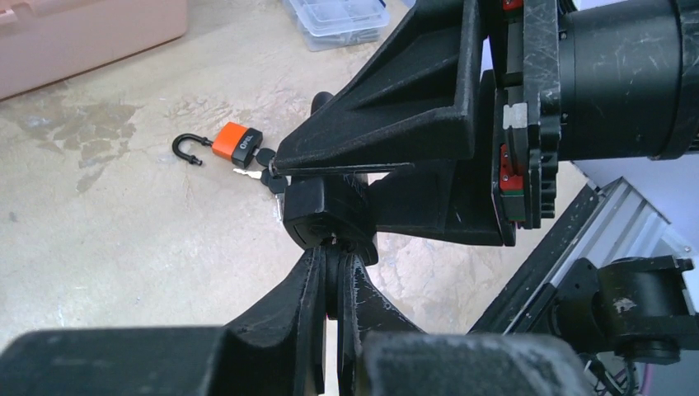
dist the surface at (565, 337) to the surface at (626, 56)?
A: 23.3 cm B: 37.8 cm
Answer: B: 37.8 cm
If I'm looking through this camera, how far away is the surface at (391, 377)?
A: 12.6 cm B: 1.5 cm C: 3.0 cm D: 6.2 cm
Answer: C: 3.0 cm
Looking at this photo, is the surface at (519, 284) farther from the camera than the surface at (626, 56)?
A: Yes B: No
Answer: A: Yes
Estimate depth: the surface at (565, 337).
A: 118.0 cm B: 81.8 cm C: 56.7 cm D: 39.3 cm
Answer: D: 39.3 cm
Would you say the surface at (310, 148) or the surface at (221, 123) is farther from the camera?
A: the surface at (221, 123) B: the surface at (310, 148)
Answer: A: the surface at (221, 123)
